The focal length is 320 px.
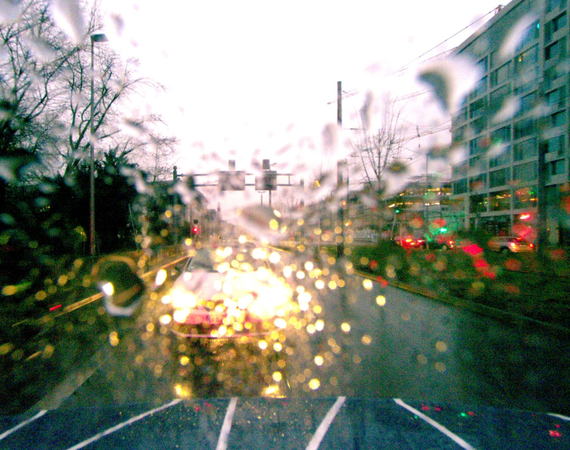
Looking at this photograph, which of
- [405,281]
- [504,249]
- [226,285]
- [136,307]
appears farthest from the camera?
[504,249]

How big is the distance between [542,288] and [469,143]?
58541 millimetres

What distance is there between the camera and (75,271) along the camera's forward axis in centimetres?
815

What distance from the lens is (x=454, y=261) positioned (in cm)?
1748

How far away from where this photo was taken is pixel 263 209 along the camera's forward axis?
7932 centimetres

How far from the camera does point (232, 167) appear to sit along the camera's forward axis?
27633 millimetres

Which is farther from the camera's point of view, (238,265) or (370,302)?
(370,302)

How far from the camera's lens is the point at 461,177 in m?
62.5

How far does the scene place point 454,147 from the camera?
64.8 meters

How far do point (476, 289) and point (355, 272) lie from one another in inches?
161

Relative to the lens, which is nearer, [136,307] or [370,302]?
[136,307]

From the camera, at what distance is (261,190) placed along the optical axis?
28.2m

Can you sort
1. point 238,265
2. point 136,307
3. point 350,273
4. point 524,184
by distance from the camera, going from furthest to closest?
point 524,184 → point 350,273 → point 136,307 → point 238,265

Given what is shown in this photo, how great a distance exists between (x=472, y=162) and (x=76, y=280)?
6463cm

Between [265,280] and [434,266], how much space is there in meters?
11.9

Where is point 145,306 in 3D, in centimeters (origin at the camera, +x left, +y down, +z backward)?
(347, 200, -733)

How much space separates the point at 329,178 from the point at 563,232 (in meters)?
37.5

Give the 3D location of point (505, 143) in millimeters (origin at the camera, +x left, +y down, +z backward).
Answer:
(-31663, -11956, -53609)

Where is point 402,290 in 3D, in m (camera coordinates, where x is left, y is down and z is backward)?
(-2.99, 1.77, -9.00)

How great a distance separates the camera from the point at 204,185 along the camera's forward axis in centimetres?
2702

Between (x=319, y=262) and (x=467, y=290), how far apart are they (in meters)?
8.72

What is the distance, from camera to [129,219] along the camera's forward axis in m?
19.2

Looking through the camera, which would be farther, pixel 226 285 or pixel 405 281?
pixel 405 281
